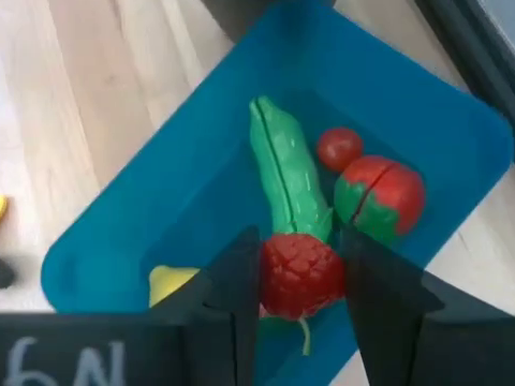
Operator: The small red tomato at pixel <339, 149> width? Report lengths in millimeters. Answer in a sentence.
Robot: Side to side, the width of the small red tomato at pixel <339, 149> is about 26 mm.
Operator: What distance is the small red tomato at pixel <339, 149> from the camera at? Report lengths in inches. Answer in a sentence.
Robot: The small red tomato at pixel <339, 149> lies at roughly 7.8 in from the camera.
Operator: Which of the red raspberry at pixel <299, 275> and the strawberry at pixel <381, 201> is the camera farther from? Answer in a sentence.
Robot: In terms of distance to the camera, between the red raspberry at pixel <299, 275> and the strawberry at pixel <381, 201> the larger belongs to the strawberry.
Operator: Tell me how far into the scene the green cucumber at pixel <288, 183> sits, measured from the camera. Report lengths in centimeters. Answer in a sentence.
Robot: The green cucumber at pixel <288, 183> lies at roughly 18.7 cm from the camera.
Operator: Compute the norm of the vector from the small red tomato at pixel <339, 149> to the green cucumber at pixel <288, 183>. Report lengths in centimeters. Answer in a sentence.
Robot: The distance from the small red tomato at pixel <339, 149> to the green cucumber at pixel <288, 183> is 3.7 cm.
